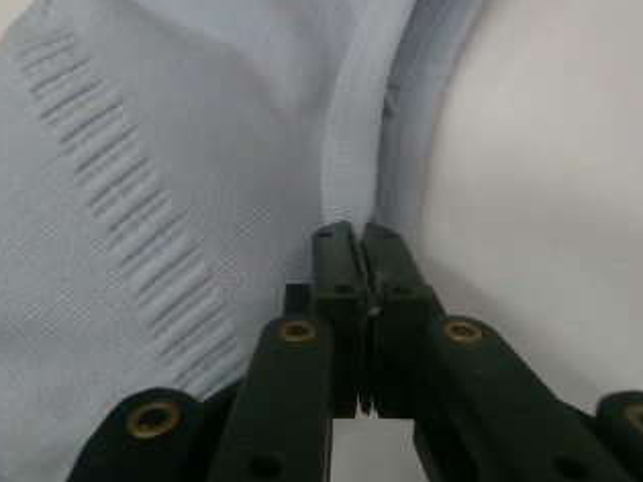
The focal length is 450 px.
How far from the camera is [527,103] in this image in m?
0.15

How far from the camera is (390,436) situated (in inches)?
4.44

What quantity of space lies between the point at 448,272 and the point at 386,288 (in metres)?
0.05

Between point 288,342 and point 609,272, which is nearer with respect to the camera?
point 288,342

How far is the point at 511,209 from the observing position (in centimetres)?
13.4

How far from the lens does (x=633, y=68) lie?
15.0 cm

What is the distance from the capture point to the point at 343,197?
0.397 ft

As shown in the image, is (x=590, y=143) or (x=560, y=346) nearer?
(x=560, y=346)

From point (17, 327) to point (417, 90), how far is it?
12.9 cm

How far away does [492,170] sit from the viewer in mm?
140

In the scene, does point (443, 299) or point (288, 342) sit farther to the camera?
point (443, 299)

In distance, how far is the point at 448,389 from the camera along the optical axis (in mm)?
63

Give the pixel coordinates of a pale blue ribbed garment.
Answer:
(113, 199)

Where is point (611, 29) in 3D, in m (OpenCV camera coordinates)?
(0.102, -0.074, 0.157)

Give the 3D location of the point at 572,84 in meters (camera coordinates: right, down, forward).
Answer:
(0.084, -0.052, 0.149)

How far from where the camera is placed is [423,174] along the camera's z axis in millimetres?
136

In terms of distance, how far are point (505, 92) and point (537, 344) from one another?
8.4 centimetres

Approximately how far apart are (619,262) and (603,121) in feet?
0.16
